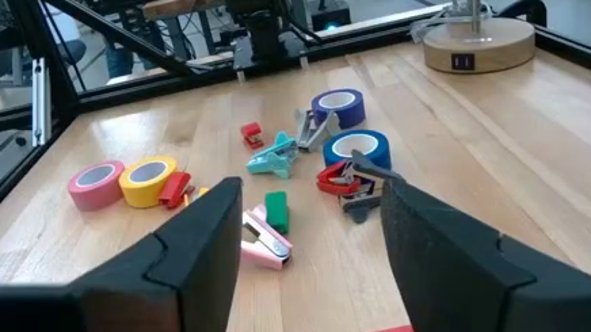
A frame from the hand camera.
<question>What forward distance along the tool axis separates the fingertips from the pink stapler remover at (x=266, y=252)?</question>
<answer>17.7 centimeters</answer>
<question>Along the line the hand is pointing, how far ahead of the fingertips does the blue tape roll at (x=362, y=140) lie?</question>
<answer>28.0 centimeters</answer>
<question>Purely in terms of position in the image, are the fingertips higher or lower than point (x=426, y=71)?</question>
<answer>lower</answer>
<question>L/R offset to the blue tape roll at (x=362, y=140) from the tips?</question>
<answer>right 7.0 centimeters</answer>
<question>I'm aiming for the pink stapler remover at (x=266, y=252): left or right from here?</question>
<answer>left</answer>
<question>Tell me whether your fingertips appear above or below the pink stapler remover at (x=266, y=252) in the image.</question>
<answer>above</answer>
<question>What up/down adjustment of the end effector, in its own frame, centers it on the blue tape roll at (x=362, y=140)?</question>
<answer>down 10.2 centimeters</answer>
